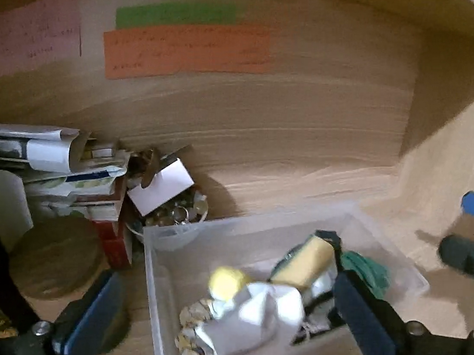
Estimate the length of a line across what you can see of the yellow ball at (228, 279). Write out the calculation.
True size: about 3.9 cm
Edges: (210, 296), (239, 269)
Size in the image = sqrt((239 - 210)^2 + (296 - 269)^2) = 40 px
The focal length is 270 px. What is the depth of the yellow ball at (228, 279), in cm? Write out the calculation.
Distance from the camera = focal length * true size / size in the image = 270 * 3.9 / 40 = 26.3 cm
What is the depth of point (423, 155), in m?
0.397
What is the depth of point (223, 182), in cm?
39.2
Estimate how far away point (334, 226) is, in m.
0.332
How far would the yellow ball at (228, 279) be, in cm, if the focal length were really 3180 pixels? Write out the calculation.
Distance from the camera = focal length * true size / size in the image = 3180 * 3.9 / 40 = 310.1 cm
